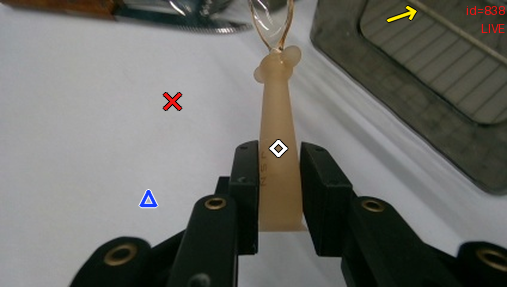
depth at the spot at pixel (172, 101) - 170 mm
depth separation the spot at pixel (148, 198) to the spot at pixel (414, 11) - 53 mm
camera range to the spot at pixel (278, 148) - 98 mm
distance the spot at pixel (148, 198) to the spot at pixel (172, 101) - 64 mm
